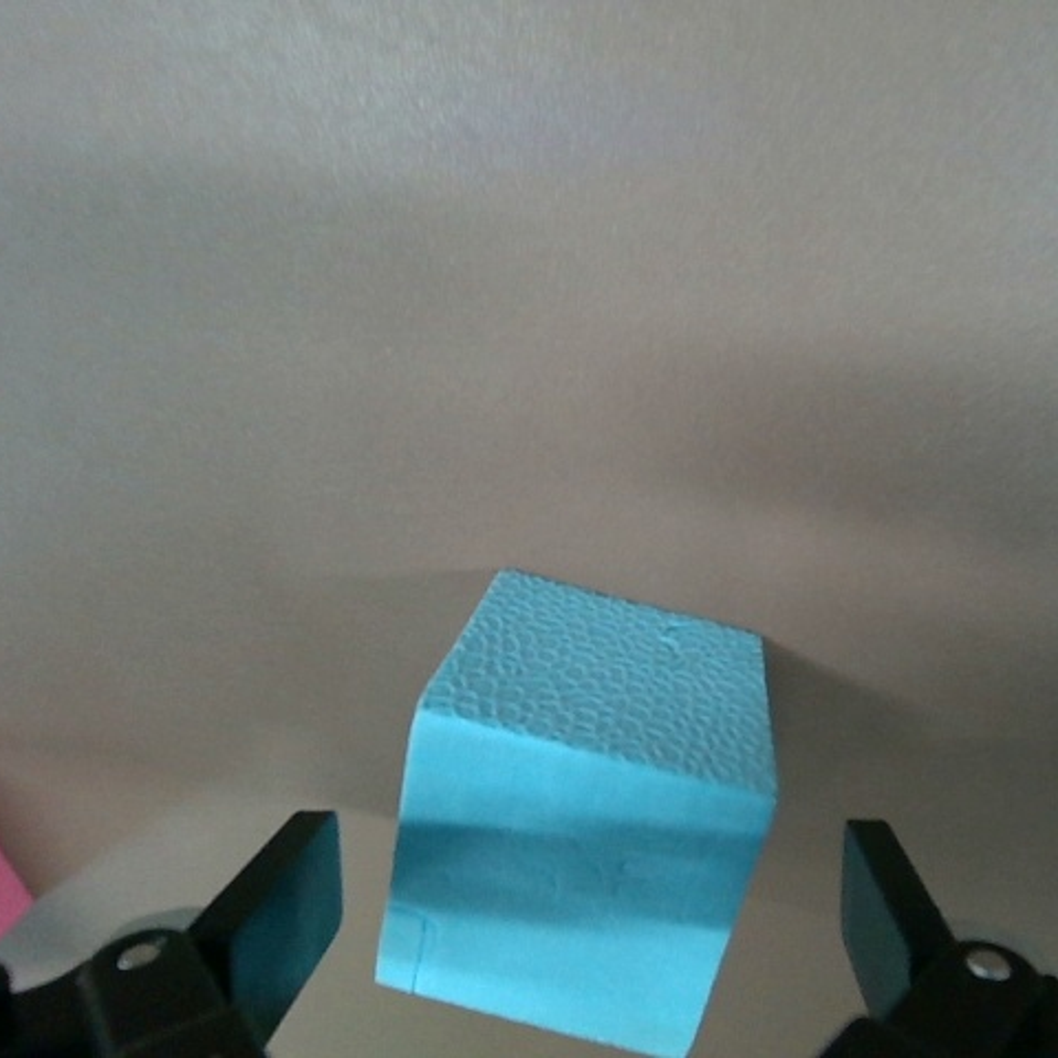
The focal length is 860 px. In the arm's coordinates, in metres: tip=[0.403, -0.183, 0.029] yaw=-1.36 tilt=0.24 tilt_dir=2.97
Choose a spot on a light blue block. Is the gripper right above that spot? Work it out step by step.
Light blue block: pixel (583, 818)
Where the gripper would land: (592, 861)
Error right in the picture ≈ 0.003 m
Error up in the picture ≈ 0.026 m
Picture right, in the arm's axes = (cos(yaw), sin(yaw)) = (cos(-1.36), sin(-1.36)) = (0.209, -0.978)
Picture up, in the arm's axes = (-sin(yaw), cos(yaw)) = (0.978, 0.209)
Move = error right · picture right + error up · picture up = 0.003 · (0.209, -0.978) + 0.026 · (0.978, 0.209) = (0.026, 0.002) m
New position = tip + move = (0.403, -0.183) + (0.026, 0.002) = (0.429, -0.181) m
Length of the move = √(0.026² + 0.002²) = 0.026 m
Lined up (within 0.02 m)? 0.026 ≥ 0.02, so no
